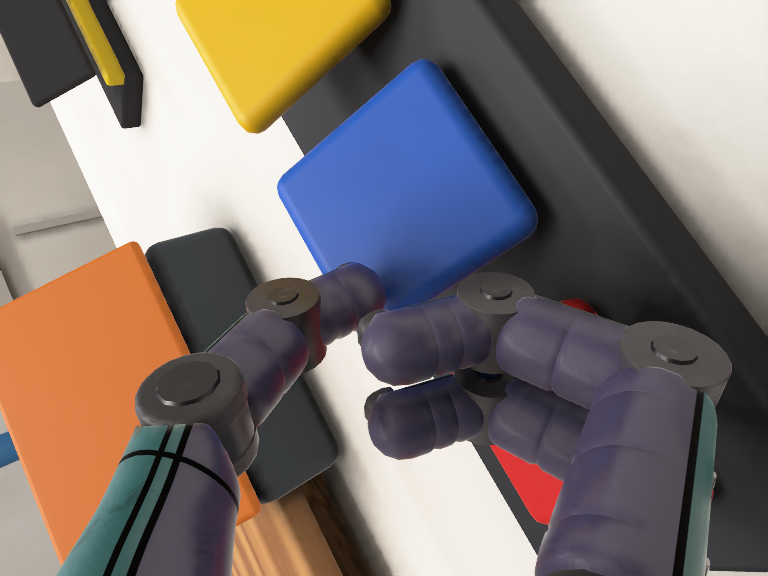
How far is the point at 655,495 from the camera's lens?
0.042m

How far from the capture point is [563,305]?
0.067 meters

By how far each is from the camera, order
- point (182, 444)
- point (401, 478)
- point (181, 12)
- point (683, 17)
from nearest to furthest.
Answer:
point (182, 444) → point (683, 17) → point (181, 12) → point (401, 478)

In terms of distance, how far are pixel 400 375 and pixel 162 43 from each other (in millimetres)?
251

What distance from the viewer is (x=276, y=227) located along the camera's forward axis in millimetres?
214

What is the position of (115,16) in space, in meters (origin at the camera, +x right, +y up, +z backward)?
(-0.155, 0.156, -0.289)

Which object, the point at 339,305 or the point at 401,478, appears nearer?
the point at 339,305

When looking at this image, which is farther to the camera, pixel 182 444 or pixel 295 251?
pixel 295 251

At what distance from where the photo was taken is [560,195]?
0.091m

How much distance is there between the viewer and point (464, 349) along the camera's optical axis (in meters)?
0.066

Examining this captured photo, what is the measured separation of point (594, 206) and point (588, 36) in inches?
1.23

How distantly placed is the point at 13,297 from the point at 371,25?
4.145ft

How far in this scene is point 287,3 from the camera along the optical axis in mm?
108

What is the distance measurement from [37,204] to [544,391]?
140.1 centimetres

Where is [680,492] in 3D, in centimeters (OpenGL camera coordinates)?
(2.5, -1.7, -4.3)

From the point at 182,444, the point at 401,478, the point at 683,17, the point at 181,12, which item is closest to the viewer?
the point at 182,444

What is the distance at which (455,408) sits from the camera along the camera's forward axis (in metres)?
0.074

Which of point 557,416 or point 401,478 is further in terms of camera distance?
point 401,478

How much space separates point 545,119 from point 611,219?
0.069 ft

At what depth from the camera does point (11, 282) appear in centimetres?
109.3

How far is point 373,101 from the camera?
0.332 ft

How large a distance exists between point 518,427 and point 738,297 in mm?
46

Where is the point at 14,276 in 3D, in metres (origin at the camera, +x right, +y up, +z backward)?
(-0.808, 0.025, -1.100)
